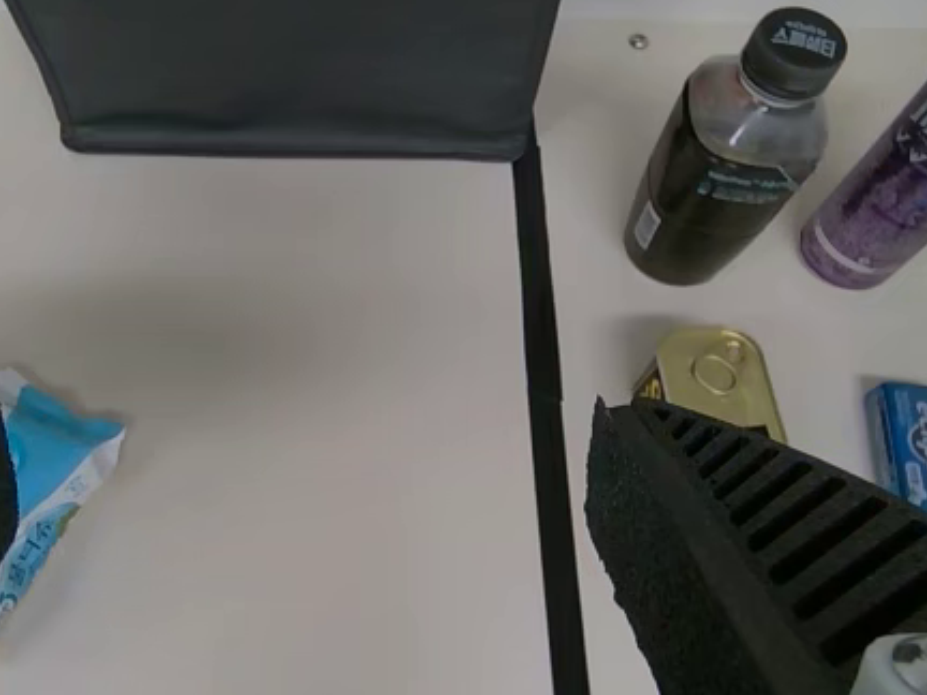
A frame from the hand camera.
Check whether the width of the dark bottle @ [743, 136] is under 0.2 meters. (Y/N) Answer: Y.
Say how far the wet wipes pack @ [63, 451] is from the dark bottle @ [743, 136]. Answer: Around 0.360 meters.
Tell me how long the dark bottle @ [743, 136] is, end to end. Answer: Around 0.160 meters.
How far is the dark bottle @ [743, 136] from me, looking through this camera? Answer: Around 0.395 meters.
